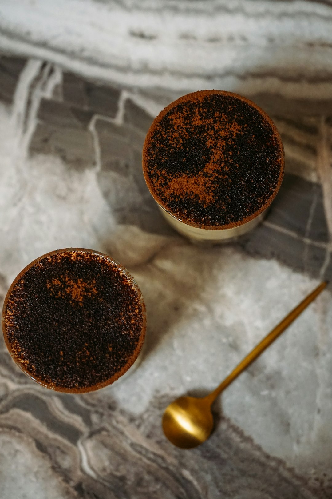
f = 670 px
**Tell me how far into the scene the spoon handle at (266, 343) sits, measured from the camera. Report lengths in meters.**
0.400

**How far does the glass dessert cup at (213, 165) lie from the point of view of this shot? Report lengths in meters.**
0.379

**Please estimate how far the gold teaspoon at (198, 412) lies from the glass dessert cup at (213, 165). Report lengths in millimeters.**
145

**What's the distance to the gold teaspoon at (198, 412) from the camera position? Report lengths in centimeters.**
39.6

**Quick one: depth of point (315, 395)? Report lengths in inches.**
15.8

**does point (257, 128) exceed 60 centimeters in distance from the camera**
no

